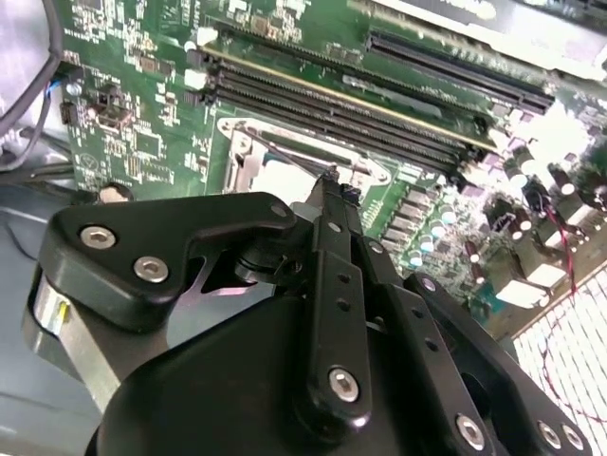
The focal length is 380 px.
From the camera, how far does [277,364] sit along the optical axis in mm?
70

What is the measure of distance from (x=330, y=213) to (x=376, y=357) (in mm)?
59

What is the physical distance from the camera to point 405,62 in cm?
16.7

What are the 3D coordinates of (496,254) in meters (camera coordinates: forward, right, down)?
(0.241, 0.125, 0.018)

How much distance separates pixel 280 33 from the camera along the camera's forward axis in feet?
0.576

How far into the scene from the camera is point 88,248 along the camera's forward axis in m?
0.069

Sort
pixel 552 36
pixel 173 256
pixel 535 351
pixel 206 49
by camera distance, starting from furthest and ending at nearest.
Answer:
pixel 535 351, pixel 206 49, pixel 552 36, pixel 173 256

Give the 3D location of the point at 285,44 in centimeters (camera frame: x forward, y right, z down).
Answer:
(17.9, -0.8, -8.7)

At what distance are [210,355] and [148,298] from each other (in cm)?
1.5

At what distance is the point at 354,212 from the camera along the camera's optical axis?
14.4 centimetres

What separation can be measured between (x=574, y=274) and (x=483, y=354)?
152mm

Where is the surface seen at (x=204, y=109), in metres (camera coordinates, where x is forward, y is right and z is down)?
(0.207, -0.054, -0.064)

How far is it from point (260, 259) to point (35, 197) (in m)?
0.267

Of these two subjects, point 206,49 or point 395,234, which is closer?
point 206,49

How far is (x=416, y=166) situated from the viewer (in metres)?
0.211

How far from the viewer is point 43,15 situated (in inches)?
7.74

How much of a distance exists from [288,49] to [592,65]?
0.392 feet

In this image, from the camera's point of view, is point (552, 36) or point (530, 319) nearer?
point (552, 36)

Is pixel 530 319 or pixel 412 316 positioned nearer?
pixel 412 316

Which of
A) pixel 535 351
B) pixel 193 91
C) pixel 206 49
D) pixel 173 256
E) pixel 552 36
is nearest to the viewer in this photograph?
pixel 173 256

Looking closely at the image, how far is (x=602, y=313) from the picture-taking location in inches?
7.29

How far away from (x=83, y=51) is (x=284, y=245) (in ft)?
0.558

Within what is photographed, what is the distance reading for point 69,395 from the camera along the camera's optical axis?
0.665 feet
